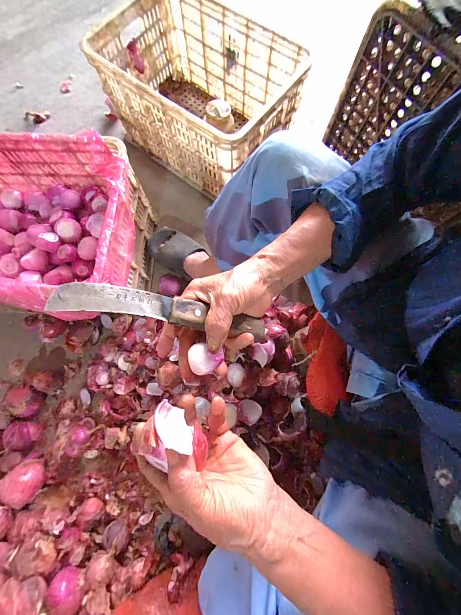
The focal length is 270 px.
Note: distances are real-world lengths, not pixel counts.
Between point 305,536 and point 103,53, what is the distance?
107.7cm

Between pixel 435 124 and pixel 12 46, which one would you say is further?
pixel 12 46

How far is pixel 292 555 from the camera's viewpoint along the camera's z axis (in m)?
0.24

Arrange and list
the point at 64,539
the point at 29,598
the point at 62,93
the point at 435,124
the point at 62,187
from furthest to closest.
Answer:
the point at 62,93
the point at 62,187
the point at 64,539
the point at 29,598
the point at 435,124

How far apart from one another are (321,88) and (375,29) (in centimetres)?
40.6

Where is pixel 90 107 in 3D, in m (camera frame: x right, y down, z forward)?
(-0.538, -0.773, 0.967)

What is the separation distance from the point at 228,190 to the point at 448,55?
370 mm

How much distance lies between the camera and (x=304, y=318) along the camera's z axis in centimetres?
71.0

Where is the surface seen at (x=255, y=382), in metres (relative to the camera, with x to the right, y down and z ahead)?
(0.057, 0.162, 0.608)

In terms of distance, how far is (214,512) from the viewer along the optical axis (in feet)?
0.74

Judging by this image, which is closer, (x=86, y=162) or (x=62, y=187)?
(x=86, y=162)

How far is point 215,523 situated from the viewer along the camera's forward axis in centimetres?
22.9

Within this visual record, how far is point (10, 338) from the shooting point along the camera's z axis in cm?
79.7

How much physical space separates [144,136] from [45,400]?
82.5 cm

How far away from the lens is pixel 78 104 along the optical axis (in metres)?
0.94

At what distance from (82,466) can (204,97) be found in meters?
1.23

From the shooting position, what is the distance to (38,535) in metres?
0.62

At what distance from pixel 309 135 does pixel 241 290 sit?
979 mm

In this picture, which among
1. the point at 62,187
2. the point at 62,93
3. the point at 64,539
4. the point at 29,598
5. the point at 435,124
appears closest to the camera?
the point at 435,124

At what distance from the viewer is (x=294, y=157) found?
13.86 inches

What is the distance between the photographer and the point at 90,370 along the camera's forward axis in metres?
0.73

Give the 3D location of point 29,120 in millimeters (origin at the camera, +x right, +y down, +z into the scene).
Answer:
(-750, -701, 940)

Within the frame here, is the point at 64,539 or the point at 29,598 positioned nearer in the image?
the point at 29,598
